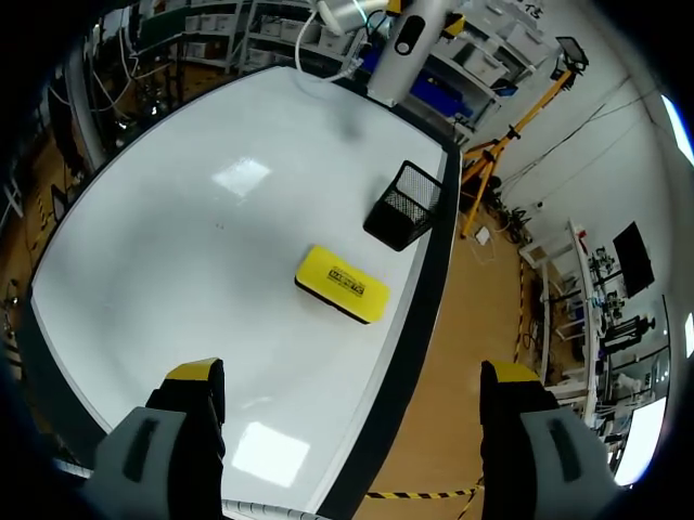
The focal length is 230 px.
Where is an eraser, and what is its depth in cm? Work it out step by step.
Position in the image: (342, 283)
Edges: (302, 260), (384, 309)
Apparent size = √((384 − 302)² + (309 − 260)²) = 96 px
True size ≈ 11.3 cm
Distance = focal length × true size / apparent size = 230 × 11.3 / 96 = 27.1 cm
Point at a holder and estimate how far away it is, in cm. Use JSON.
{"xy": [403, 205], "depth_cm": 26.8}
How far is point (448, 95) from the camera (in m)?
1.24
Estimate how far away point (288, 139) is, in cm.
36.1
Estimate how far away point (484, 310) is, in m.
1.50
